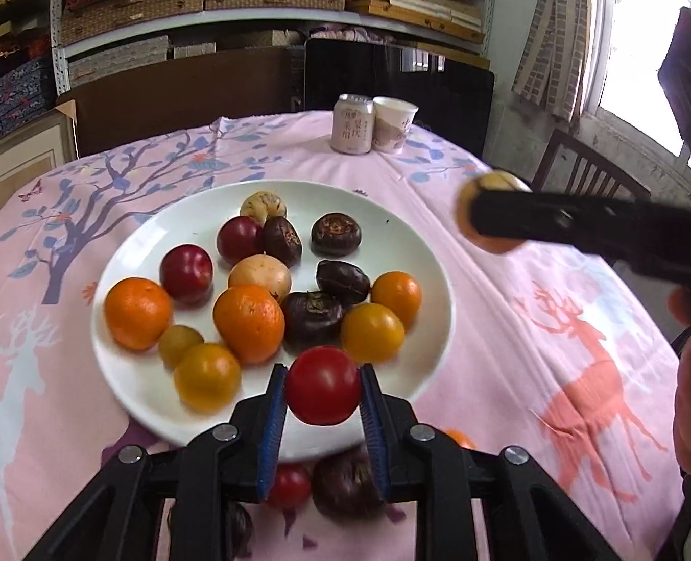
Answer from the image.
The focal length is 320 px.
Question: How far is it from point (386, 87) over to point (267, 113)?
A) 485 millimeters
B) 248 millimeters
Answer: A)

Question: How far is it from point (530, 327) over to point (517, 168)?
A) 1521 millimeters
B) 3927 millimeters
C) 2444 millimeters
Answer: A)

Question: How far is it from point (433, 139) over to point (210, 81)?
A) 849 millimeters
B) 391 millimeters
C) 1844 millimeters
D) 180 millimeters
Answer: A)

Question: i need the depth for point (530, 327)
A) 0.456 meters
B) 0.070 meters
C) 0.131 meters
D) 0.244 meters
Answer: D)

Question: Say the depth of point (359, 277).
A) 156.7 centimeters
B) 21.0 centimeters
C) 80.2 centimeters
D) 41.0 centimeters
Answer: B)

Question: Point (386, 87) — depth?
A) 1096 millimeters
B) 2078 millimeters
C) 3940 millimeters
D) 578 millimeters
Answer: A)

